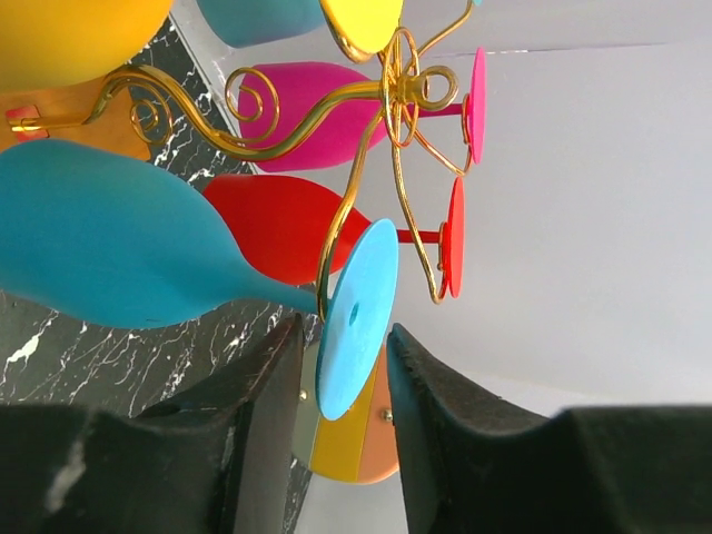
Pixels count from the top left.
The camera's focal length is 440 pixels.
The point at (527, 344) has a depth from the camera of 886 mm.
Given the point at (526, 292) and the point at (621, 256), the farther one from the lens is the point at (526, 292).
The point at (688, 91) appears at a camera distance of 430 mm.
